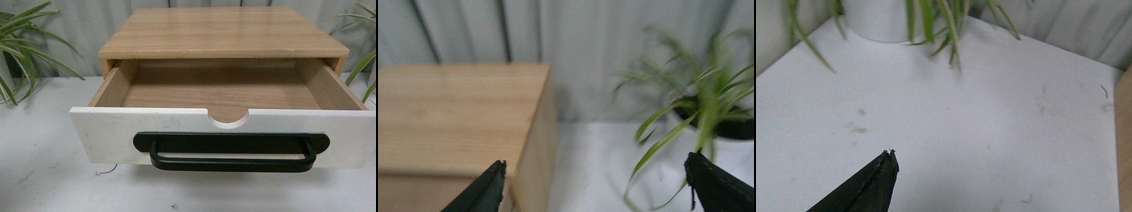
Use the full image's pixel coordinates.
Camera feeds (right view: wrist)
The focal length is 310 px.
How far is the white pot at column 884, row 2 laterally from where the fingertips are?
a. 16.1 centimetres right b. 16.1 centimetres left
b.
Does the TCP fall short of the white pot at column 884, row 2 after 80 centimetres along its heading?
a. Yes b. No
b.
